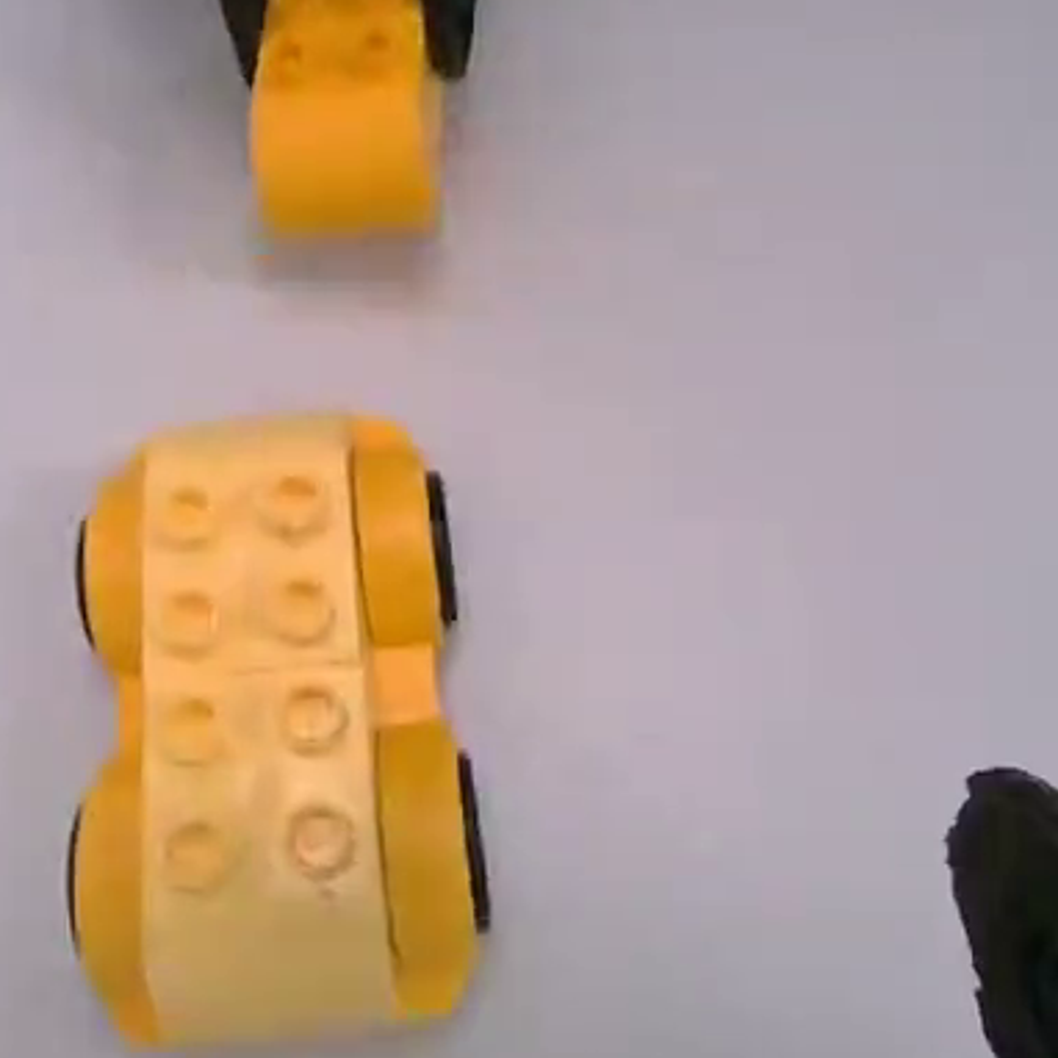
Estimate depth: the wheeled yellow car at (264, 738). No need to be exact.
6 in.
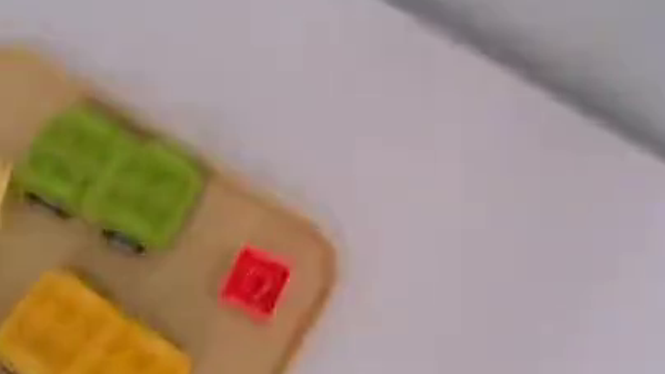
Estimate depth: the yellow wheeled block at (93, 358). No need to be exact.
13 in.
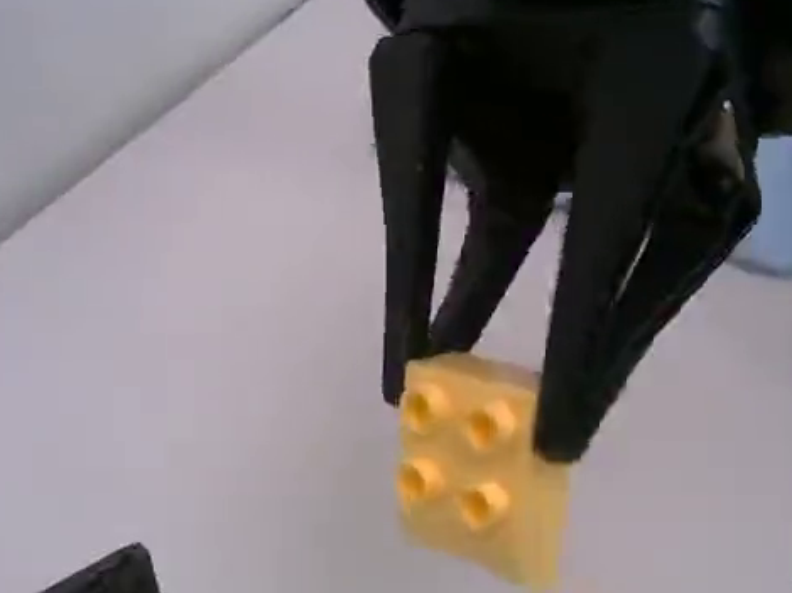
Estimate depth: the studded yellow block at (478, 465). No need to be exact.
5 in.
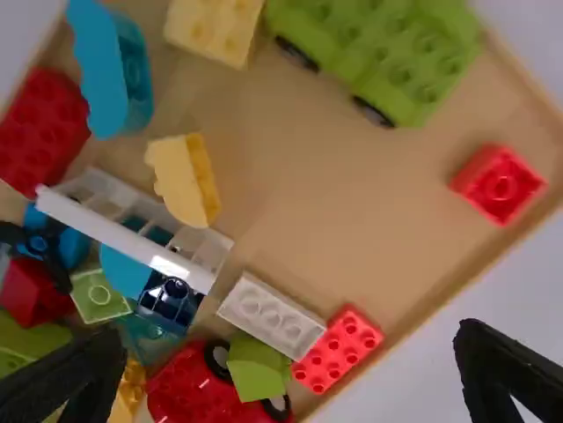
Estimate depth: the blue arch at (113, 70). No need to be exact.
6 in.
